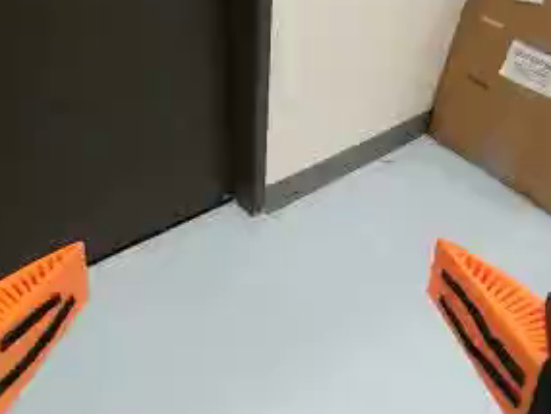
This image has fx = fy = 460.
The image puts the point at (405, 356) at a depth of 37.9 inches.
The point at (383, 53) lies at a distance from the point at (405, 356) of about 27.4 inches.
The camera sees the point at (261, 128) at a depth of 40.0 inches.
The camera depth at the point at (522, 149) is 49.6 inches.
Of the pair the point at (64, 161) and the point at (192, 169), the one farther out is the point at (192, 169).
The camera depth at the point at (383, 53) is 44.8 inches.
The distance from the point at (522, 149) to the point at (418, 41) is 15.9 inches.
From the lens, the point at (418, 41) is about 46.8 inches away.
